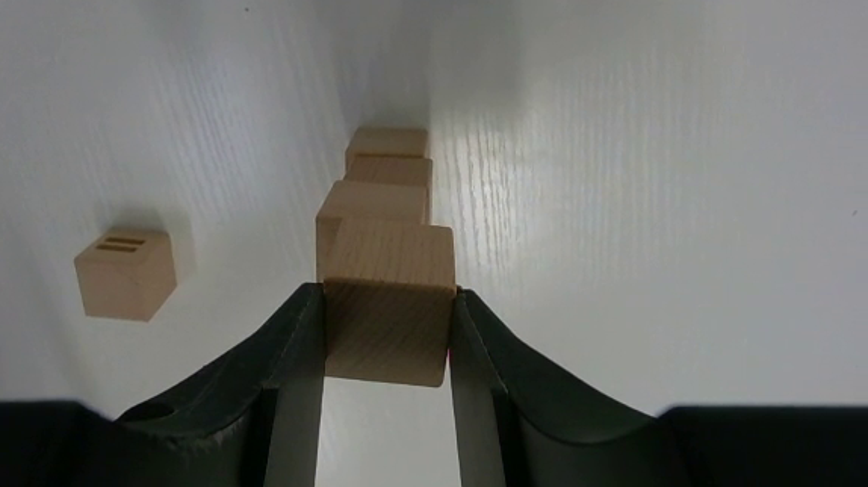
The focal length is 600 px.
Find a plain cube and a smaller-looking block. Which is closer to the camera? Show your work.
Plain cube: at (372, 141), depth ≈ 22.9 cm
Smaller-looking block: at (127, 269), depth ≈ 25.2 cm
Compare the depths: 22.9 < 25.2
Closer to the camera: plain cube
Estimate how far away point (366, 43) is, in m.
0.23
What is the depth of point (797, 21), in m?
0.21
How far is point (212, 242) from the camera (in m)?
0.28
